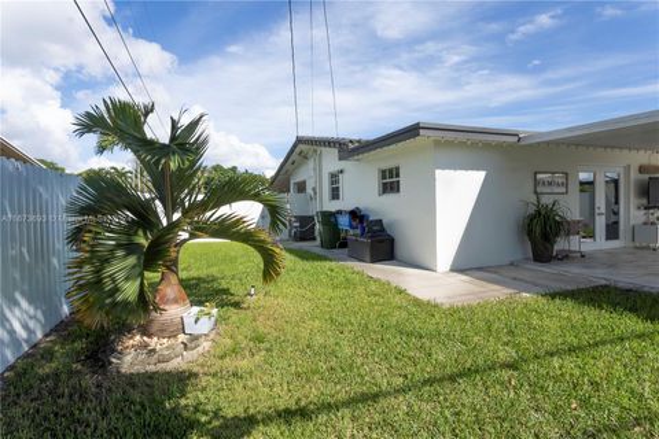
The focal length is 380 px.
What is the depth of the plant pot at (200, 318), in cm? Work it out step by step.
Opposite edges: (181, 317), (217, 317)
Actual size: about 37.4 cm
Apparent size = 217 - 181 = 36 px
Distance = focal length * actual size / apparent size = 380 * 37.4 / 36 = 394.8 cm
